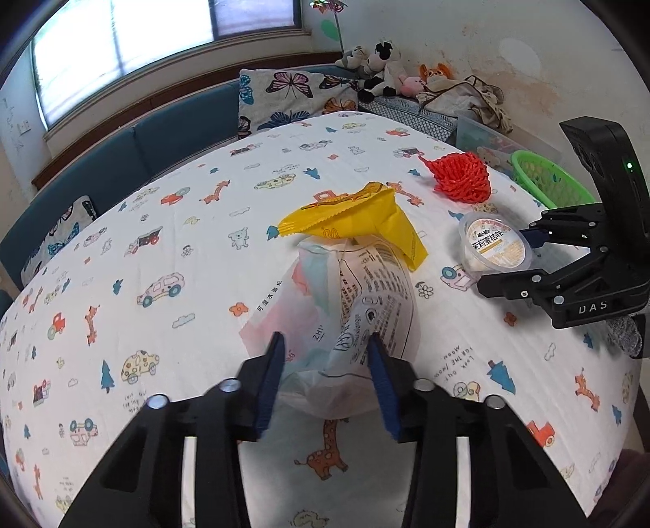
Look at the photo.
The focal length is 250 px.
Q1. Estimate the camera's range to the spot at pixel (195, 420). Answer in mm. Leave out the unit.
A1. 63

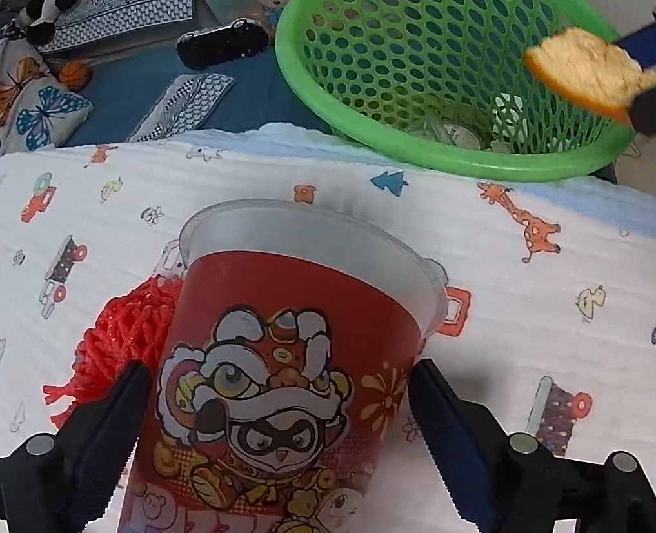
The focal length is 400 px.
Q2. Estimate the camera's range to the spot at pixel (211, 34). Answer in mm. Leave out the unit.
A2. 652

